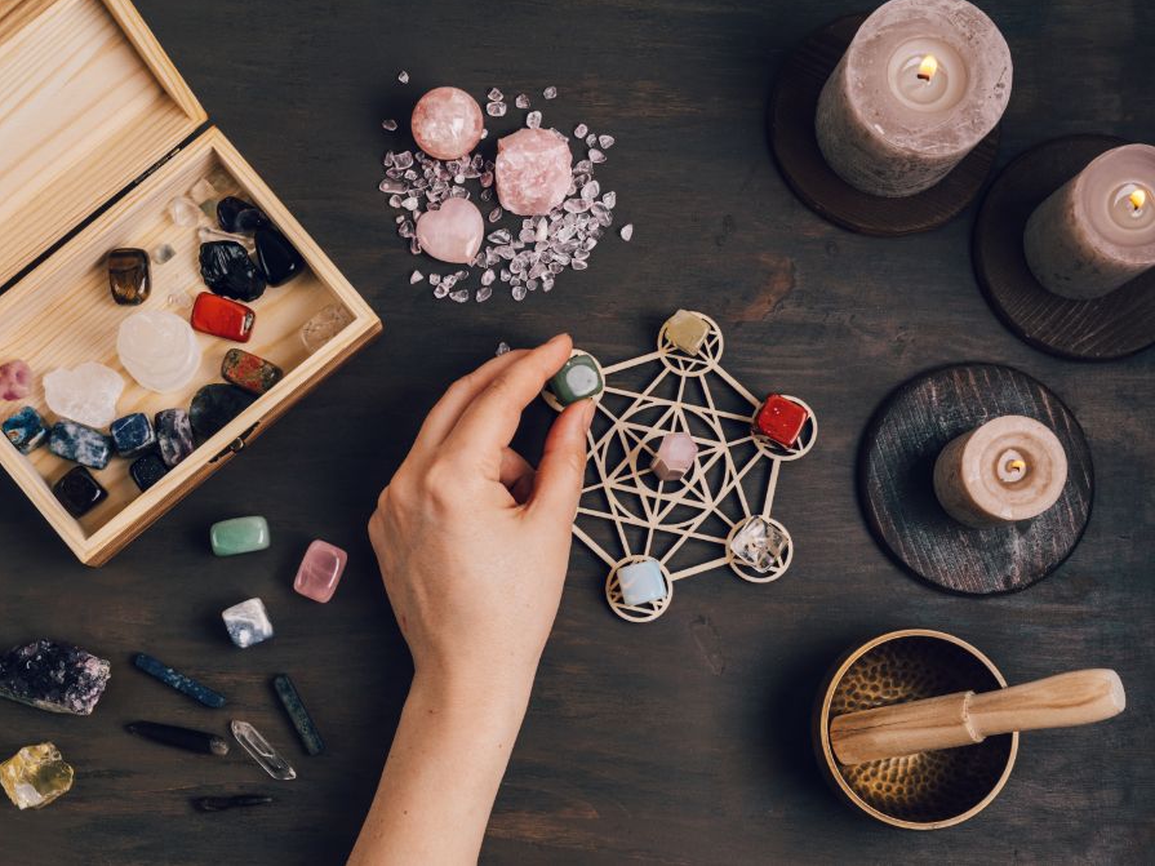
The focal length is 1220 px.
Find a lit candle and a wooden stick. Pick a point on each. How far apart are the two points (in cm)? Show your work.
Lit candle: at (914, 94), depth ≈ 55.7 cm
Wooden stick: at (976, 716), depth ≈ 49.6 cm
Difference in the image plane ≈ 27.0 cm
Depth difference = 55.7 − 49.6 = 6.1 cm
Distance = √(difference in the image plane² + depth difference²) = √(27.0² + 6.1²) = 27.7 cm
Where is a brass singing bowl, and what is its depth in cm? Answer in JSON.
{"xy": [920, 772], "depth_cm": 55.4}
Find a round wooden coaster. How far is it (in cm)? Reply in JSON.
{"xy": [914, 483], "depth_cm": 58.2}
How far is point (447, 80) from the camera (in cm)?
61.3
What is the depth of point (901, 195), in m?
0.589
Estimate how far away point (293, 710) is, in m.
0.586
